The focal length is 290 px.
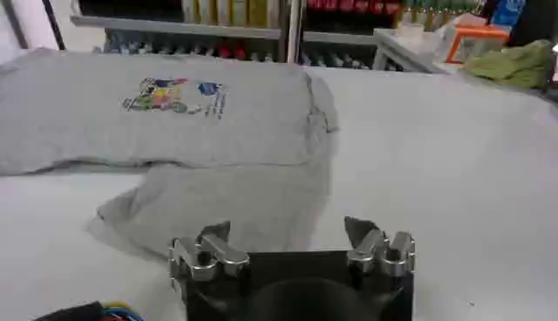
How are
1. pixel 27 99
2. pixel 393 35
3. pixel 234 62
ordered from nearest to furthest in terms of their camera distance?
pixel 27 99
pixel 234 62
pixel 393 35

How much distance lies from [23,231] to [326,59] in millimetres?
1452

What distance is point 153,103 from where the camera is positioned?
43.6 cm

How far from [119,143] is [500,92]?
75.3cm

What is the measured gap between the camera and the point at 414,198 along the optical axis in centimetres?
30.8

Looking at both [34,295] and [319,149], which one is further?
[319,149]

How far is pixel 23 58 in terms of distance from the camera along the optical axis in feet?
1.77

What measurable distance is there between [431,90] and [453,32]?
0.32 m

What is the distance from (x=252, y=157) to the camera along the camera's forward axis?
345mm

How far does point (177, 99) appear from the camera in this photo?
0.45m

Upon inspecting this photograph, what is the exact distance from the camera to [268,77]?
0.57 m

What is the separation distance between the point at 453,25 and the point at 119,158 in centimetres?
90.6

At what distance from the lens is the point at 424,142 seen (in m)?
0.41

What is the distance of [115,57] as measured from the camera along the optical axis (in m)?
0.59

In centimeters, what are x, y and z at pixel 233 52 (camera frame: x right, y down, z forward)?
(-23.6, -54.1, 138.0)

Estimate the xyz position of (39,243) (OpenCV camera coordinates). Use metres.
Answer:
(-0.193, 0.062, 0.227)

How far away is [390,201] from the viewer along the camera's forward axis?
0.30 m

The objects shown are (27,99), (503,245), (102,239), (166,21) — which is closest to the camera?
(102,239)

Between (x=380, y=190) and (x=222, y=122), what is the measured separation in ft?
0.75

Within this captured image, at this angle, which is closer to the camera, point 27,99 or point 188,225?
point 188,225

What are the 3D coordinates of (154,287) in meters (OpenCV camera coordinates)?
(-0.091, 0.087, 0.205)

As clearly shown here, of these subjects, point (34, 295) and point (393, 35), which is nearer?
point (34, 295)

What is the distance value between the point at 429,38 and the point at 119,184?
1182 mm
